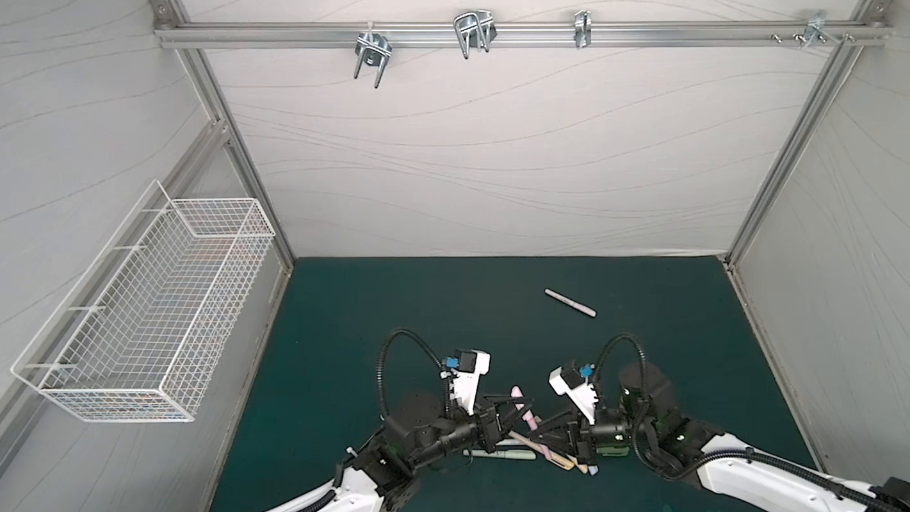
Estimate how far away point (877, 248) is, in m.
0.824
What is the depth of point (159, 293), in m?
0.739
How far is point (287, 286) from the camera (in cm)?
119.9
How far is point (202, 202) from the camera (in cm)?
77.4
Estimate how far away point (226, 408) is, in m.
0.983
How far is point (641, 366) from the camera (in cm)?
59.9
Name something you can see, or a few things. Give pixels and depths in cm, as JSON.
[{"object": "pale pink white pen", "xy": [572, 302], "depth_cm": 115.0}, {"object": "white wire basket", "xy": [150, 314], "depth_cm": 71.3}]
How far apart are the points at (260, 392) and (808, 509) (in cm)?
98.7
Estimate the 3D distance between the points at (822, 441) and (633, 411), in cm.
59.3
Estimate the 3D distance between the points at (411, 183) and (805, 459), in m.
1.005
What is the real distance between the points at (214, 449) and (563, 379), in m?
0.728
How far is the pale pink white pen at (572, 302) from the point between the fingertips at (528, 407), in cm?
46.1
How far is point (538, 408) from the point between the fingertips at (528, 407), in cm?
1.7
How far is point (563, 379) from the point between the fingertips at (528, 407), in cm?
8.3
